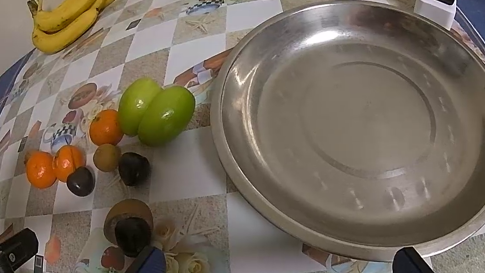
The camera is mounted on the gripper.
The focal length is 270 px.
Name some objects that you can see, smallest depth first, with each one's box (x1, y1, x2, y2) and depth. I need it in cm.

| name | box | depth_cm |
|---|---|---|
| dark purple fruit | [114, 217, 152, 258] | 16.8 |
| dark purple fruit | [118, 152, 151, 187] | 19.0 |
| green fruit | [138, 85, 195, 146] | 19.3 |
| dark purple fruit | [66, 167, 95, 197] | 19.5 |
| small orange fruit | [52, 145, 86, 182] | 19.7 |
| small brown fruit | [93, 144, 121, 172] | 19.9 |
| green fruit | [118, 77, 161, 136] | 20.1 |
| small orange fruit | [89, 109, 123, 146] | 20.5 |

